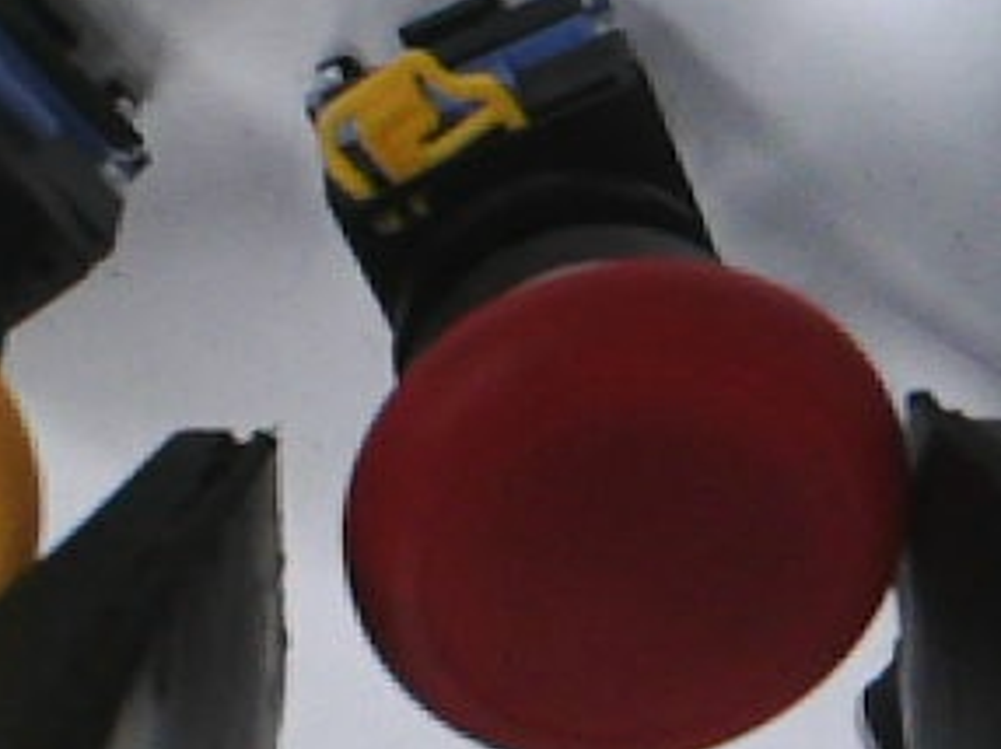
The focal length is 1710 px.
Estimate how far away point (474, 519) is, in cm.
11.4
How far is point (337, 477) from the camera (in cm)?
19.3
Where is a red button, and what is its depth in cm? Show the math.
Location: (631, 488)
Endpoints: (348, 511), (904, 511)
Apparent size = 904 - 348 = 556 px
Real size ≈ 3.9 cm
Depth = focal length · real size / apparent size = 1710 · 3.9 / 556 = 12.0 cm
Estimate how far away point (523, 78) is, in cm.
15.6
